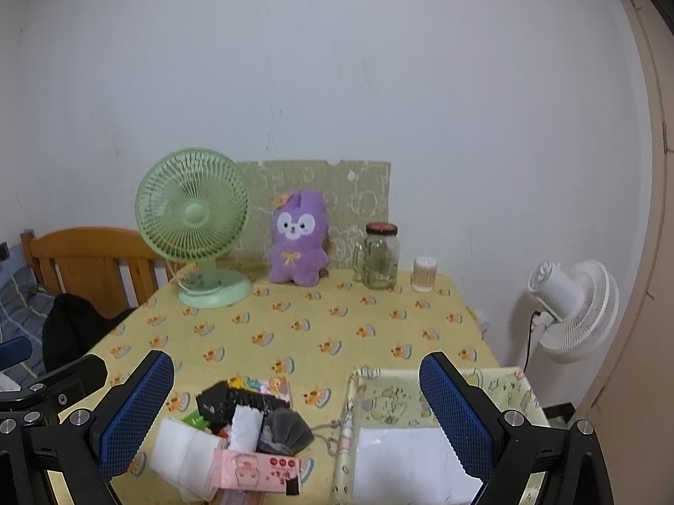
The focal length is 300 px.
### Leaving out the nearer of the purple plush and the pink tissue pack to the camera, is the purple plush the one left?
yes

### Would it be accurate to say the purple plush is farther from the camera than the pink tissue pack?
yes

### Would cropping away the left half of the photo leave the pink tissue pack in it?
no

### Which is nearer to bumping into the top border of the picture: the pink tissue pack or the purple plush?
the purple plush

